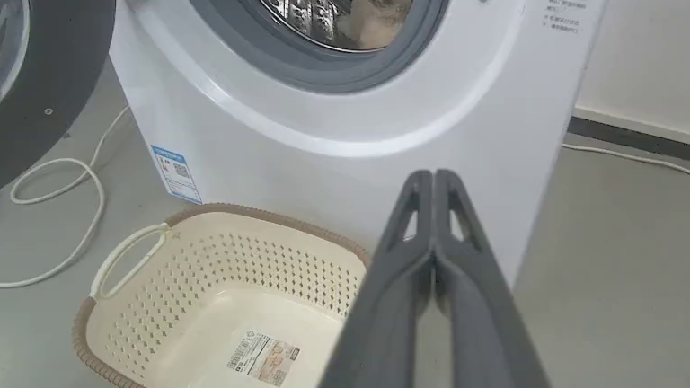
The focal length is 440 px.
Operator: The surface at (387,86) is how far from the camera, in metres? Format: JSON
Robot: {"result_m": 0.472}
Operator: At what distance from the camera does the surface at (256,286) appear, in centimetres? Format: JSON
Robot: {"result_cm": 69.6}
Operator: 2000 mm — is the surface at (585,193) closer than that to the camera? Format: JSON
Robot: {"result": true}
